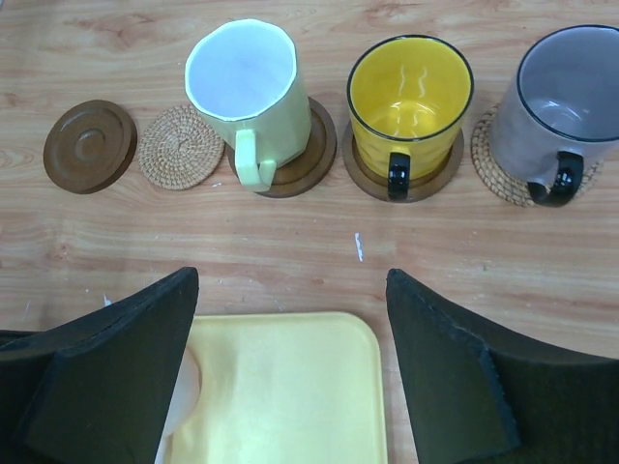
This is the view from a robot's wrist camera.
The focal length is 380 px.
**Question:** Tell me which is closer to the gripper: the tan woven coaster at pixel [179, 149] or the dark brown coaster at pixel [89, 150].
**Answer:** The tan woven coaster.

